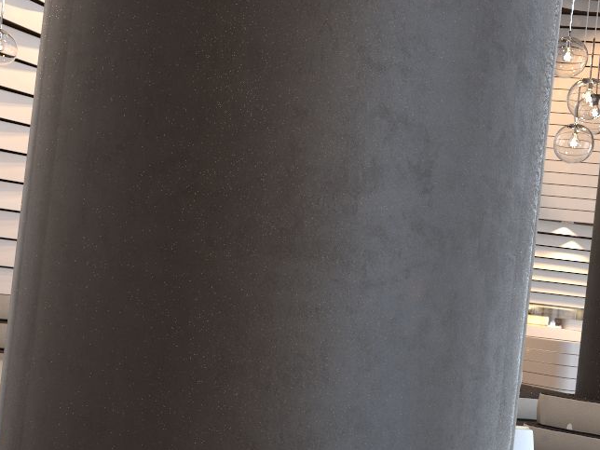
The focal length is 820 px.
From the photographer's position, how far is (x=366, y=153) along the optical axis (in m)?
0.45

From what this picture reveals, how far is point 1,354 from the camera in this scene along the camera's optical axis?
202 inches

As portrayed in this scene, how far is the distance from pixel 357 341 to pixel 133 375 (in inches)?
4.9

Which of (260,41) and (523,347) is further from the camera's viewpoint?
(523,347)

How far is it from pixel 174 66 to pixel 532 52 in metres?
0.23

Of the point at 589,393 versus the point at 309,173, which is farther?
the point at 589,393

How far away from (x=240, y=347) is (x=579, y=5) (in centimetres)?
1295

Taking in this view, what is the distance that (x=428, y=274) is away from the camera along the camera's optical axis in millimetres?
464

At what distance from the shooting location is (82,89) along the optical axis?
498mm

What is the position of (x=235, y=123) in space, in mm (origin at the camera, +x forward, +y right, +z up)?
(451, -35, 54)

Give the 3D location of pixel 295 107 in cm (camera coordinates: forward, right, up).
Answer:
(45, 0, 6)

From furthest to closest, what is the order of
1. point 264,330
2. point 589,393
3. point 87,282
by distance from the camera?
point 589,393, point 87,282, point 264,330

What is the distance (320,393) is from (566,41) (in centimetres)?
332

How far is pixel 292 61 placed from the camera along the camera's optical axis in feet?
1.48

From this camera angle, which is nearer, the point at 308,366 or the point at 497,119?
the point at 308,366

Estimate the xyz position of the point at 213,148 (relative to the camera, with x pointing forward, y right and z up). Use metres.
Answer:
(0.45, -0.05, 0.04)

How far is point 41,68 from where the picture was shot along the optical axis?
556mm

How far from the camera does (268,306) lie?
0.44 meters

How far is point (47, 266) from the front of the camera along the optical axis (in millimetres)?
498

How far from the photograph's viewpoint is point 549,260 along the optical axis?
1281 centimetres

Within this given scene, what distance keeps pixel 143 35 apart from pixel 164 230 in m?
0.11

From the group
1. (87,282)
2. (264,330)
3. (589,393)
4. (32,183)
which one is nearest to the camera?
(264,330)

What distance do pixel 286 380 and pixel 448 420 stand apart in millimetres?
105
